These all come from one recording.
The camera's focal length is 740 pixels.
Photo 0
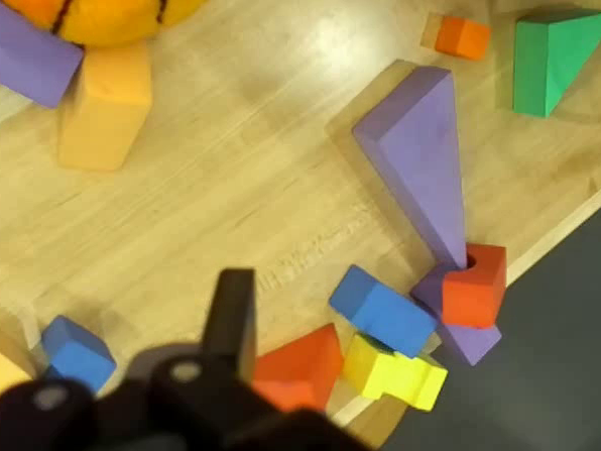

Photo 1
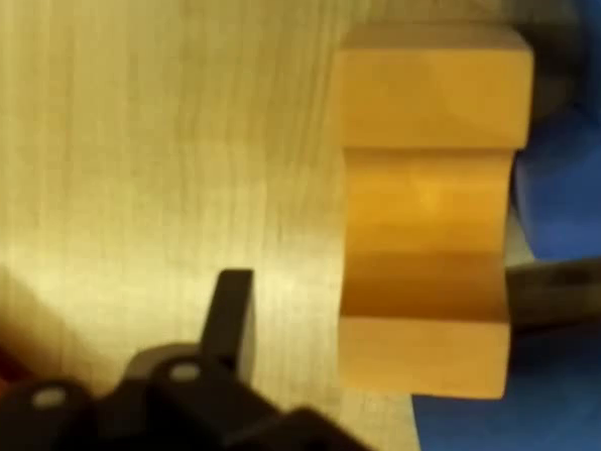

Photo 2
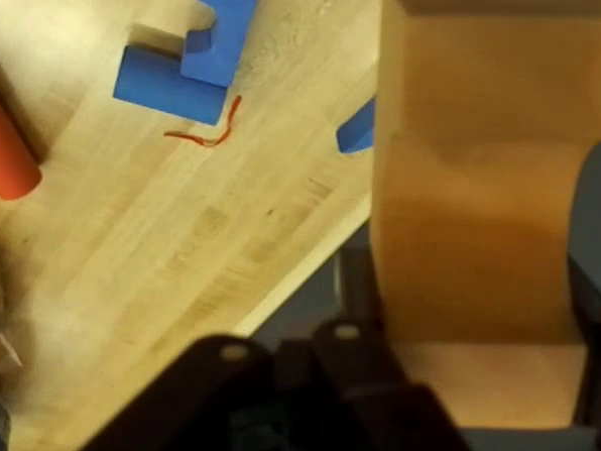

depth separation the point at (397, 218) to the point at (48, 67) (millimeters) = 409
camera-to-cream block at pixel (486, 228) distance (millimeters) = 136
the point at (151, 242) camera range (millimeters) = 658
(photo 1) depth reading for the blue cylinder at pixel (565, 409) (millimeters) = 177
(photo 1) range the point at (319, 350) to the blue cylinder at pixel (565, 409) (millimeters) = 72
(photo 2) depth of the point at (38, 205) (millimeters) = 623
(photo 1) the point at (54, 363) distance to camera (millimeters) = 230
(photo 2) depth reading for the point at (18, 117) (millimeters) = 569
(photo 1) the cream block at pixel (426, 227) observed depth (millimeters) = 164
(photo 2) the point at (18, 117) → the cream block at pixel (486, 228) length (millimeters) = 506
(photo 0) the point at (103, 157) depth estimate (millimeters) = 441
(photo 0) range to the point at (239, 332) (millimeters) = 128
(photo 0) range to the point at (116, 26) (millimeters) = 354
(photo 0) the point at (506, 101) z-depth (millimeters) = 581
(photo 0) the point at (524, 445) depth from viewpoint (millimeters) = 2061
